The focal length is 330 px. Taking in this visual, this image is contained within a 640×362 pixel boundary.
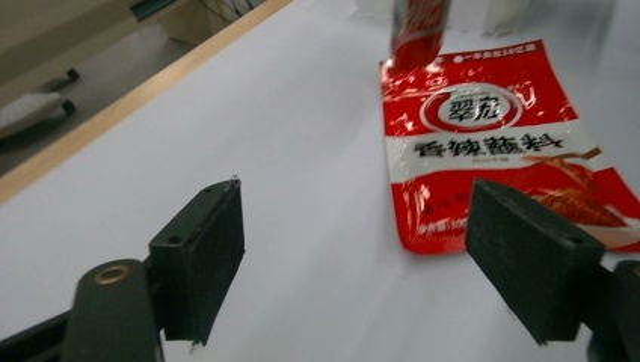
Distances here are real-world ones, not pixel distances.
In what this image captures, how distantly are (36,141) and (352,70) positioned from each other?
172.2 centimetres

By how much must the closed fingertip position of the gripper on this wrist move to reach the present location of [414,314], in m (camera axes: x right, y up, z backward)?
(0.048, -0.074, -0.085)

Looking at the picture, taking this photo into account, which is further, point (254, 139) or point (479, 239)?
point (254, 139)

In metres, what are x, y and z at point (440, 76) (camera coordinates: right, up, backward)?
(0.119, 0.105, -0.325)

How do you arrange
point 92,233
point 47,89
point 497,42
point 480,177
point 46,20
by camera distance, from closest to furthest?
point 480,177 < point 92,233 < point 497,42 < point 46,20 < point 47,89

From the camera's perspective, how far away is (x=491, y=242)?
0.297ft

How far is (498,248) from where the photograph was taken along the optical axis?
0.087m

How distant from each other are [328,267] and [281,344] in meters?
0.057

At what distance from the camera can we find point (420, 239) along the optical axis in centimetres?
21.2

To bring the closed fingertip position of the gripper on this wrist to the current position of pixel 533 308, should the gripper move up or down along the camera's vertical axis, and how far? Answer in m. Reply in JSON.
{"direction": "down", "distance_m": 0.022}

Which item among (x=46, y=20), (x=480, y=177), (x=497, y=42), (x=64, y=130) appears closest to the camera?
(x=480, y=177)

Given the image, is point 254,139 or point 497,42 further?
point 497,42

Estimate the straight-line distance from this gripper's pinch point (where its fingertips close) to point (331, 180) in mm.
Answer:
163

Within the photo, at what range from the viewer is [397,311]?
0.201 m

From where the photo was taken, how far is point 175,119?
368 millimetres

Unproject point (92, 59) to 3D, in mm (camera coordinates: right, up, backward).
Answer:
(-1329, 710, -1897)

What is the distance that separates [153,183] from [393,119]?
9.24 inches

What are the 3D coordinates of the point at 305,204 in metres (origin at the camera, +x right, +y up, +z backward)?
(-0.012, -0.019, -0.264)

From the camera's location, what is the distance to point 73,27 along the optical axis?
3.741 feet

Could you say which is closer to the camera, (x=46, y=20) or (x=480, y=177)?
(x=480, y=177)

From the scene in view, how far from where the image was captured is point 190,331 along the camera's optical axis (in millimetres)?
70

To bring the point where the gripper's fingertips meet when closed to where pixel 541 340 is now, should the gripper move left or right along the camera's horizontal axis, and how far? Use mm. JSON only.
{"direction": "right", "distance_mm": 40}

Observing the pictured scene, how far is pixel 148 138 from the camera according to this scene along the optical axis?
1.164ft

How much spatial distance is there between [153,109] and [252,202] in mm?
210

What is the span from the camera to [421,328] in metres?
0.193

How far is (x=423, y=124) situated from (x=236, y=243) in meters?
0.246

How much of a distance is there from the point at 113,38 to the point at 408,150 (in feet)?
4.612
